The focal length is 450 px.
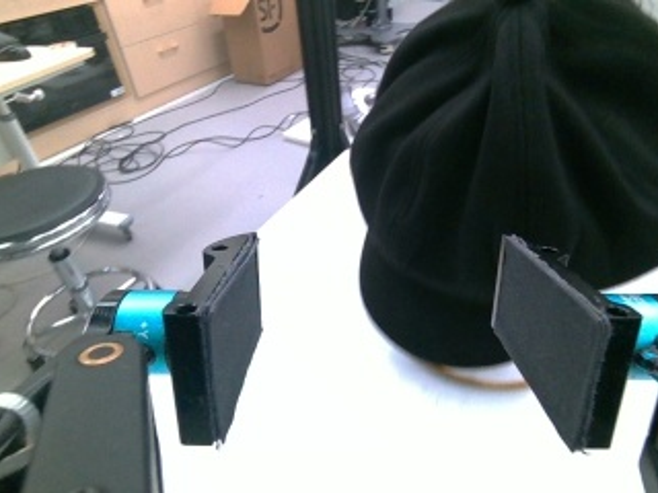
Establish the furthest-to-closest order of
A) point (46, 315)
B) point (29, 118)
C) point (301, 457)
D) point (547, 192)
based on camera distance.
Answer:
point (29, 118) → point (46, 315) → point (301, 457) → point (547, 192)

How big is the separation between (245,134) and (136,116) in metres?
0.78

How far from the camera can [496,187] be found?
0.23 m

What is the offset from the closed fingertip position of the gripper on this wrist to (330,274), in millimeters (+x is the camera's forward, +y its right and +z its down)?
(344, -10, 21)

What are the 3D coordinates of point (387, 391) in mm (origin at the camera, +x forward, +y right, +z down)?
(346, 46, 112)

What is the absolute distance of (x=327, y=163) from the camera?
143.0 cm

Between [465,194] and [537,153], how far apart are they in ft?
0.14

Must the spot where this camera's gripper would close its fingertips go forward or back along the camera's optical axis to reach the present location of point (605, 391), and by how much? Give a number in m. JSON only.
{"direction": "back", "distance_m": 0.043}

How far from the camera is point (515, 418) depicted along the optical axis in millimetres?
319

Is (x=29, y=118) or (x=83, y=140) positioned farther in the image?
(x=83, y=140)

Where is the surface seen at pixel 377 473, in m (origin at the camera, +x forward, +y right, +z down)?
(0.297, 0.032, 0.152)

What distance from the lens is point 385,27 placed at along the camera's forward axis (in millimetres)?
3455

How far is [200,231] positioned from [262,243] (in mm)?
1194

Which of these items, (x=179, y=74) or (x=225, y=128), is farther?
(x=179, y=74)

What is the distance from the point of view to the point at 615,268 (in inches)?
9.37

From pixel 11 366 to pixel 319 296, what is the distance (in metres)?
1.19

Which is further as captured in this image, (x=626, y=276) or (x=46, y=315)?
(x=46, y=315)

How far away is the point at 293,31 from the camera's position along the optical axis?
9.378ft

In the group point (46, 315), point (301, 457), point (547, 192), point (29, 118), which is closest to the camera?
point (547, 192)

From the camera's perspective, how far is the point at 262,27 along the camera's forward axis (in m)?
2.65

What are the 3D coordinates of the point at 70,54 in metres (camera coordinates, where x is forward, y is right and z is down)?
(1.281, -0.741, -0.552)

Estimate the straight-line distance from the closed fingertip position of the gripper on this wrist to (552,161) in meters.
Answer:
0.15

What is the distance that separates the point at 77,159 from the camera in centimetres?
222.4

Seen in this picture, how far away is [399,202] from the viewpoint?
26.9 cm

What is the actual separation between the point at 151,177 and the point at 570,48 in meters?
2.01

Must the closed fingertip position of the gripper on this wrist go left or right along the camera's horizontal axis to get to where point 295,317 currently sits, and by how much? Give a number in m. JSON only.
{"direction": "left", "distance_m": 0.042}

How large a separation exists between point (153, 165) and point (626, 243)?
213.0 centimetres
